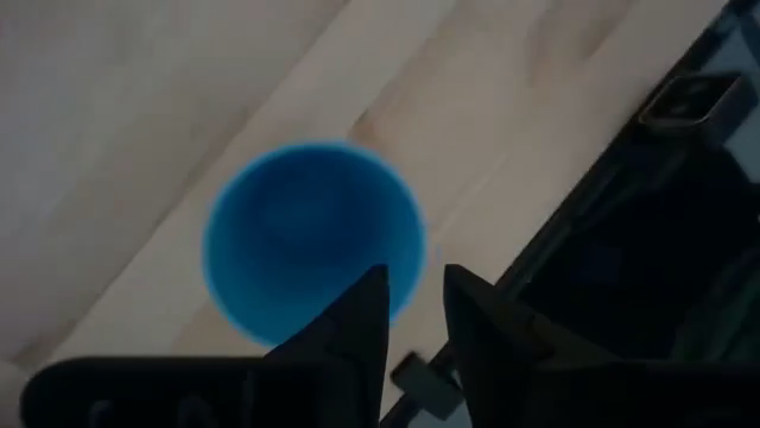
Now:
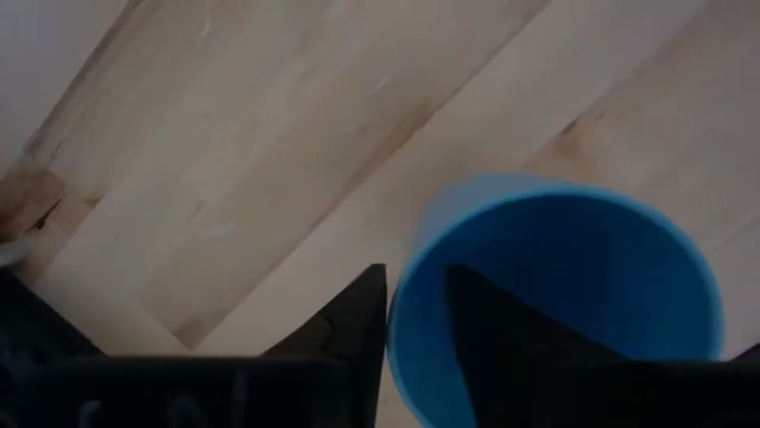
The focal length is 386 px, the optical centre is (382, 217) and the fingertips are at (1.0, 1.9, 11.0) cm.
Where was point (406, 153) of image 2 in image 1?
[236, 150]
